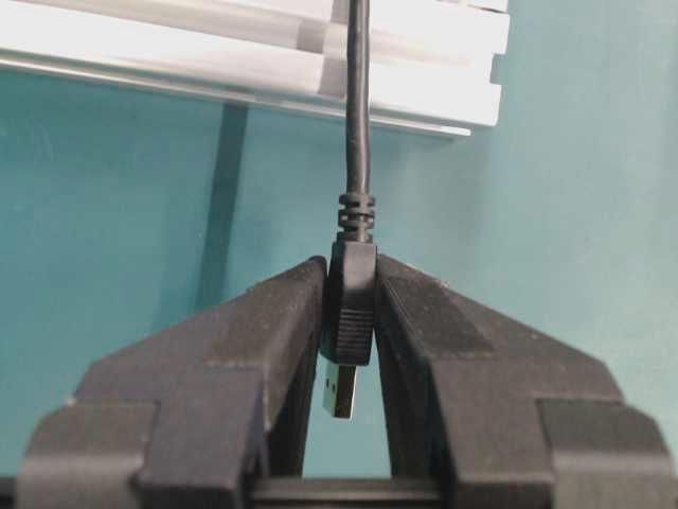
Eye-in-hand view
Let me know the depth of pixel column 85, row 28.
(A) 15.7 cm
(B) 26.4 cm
A
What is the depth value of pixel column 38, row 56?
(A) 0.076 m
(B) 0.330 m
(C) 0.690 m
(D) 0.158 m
D
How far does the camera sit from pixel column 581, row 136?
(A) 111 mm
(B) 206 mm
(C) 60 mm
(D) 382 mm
B
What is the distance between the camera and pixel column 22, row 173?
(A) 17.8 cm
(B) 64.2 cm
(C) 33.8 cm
A
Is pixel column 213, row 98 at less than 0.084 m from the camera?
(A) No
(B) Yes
A
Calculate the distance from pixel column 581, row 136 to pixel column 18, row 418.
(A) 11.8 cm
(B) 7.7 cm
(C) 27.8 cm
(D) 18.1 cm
D
